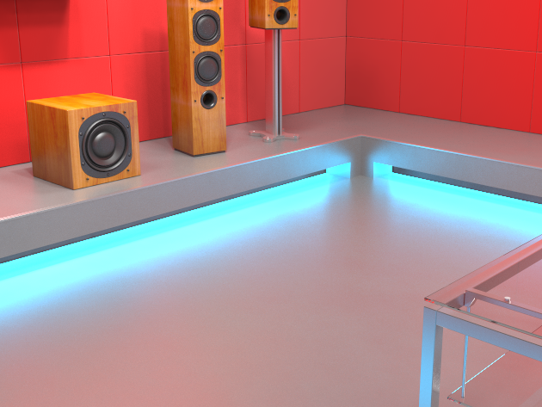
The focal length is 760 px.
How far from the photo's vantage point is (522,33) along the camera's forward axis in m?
4.54

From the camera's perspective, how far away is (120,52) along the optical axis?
4211 mm

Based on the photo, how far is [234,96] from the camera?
191 inches

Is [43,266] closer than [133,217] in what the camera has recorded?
Yes

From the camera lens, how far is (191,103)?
3.98 m

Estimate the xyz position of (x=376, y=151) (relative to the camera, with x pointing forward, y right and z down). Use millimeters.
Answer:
(4531, 631, -315)

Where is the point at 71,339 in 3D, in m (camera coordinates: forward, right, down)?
(2.63, -0.66, 0.45)

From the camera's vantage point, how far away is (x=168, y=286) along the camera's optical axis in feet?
10.0

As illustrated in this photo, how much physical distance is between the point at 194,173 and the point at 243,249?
1.68 ft

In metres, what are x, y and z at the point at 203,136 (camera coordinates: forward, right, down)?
(4.06, -0.35, -0.35)

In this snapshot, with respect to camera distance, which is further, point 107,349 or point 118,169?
point 118,169

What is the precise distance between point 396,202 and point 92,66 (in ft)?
5.81

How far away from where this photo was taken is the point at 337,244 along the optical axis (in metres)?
3.48

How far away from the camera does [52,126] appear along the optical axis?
348 cm

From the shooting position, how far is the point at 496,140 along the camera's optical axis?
4.43 meters

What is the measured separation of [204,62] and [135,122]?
557 mm

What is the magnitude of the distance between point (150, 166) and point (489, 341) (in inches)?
114

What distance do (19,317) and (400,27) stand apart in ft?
11.0

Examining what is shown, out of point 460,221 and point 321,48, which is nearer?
point 460,221

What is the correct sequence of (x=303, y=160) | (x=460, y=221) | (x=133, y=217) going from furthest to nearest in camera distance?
1. (x=303, y=160)
2. (x=460, y=221)
3. (x=133, y=217)

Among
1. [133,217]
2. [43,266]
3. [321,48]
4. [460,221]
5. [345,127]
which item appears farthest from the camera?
[321,48]

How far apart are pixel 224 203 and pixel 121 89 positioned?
862mm

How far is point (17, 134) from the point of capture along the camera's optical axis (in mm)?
3891
